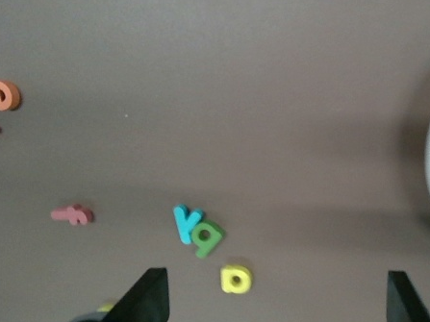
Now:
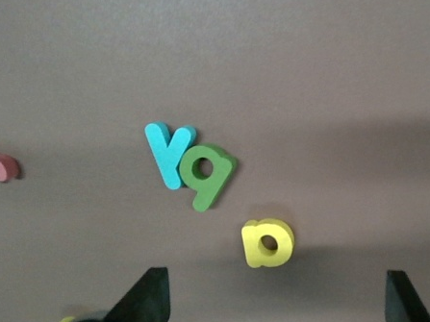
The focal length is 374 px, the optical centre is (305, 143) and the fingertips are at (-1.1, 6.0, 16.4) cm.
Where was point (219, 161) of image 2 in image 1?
[214, 233]
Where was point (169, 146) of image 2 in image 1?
[187, 221]
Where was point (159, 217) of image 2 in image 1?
[174, 257]
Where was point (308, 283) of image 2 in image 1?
[258, 305]
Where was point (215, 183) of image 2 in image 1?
[210, 243]
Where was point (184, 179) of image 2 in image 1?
[192, 239]
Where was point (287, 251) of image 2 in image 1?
[247, 286]
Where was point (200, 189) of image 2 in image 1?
[201, 246]
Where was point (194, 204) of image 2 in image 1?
[196, 253]
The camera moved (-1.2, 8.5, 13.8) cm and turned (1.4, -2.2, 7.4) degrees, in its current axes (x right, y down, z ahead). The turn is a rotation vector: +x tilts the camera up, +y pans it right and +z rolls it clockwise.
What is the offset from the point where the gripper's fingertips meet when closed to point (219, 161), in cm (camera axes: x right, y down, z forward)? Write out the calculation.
In image 1: (214, 233)
Lens distortion: small
Without the rotation = (214, 233) rotated by (-1.4, 2.2, -7.4) degrees = (241, 252)
Disparity in y = 252 - 161 = 91 px
Pixels from centre = 252 - 143 = 109 px
Depth = (focal length * move down - pixels from centre * move ahead) / disparity = (374 * 8.5 - 109 * 13.8) / 91 = (3179 - 1504.2) / 91 = 1674.8 / 91 = 18.4 cm
Right of the camera = (x - centre x) * depth / focal length = (219 - 305) * 18.4 / 374 = -4.2 cm
Down from the camera = (y - centre y) * depth / focal length = (161 - 143) * 18.4 / 374 = 0.9 cm
Offset = (right, down, depth) - fingertips = (-4.2, 0.9, 18.4) - (-1.1, 6.0, 16.4) = (-3.1, -5.1, 2.0) cm
Would closing now pinch that exact spot? no
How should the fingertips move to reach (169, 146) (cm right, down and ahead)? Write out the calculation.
In image 1: (187, 221)
Lens distortion: small
Without the rotation = (187, 221) rotated by (-1.4, 2.2, -7.4) degrees = (213, 243)
Disparity in y = 243 - 146 = 97 px
Pixels from centre = 243 - 143 = 100 px
Depth = (focal length * move down - pixels from centre * move ahead) / disparity = (374 * 8.5 - 100 * 13.8) / 97 = (3179 - 1380) / 97 = 1799 / 97 = 18.5 cm
Right of the camera = (x - centre x) * depth / focal length = (169 - 305) * 18.5 / 374 = -6.7 cm
Down from the camera = (y - centre y) * depth / focal length = (146 - 143) * 18.5 / 374 = 0.1 cm
Offset = (right, down, depth) - fingertips = (-6.7, 0.1, 18.5) - (-1.1, 6.0, 16.4) = (-5.6, -5.9, 2.1) cm
Would closing now pinch that exact spot? no
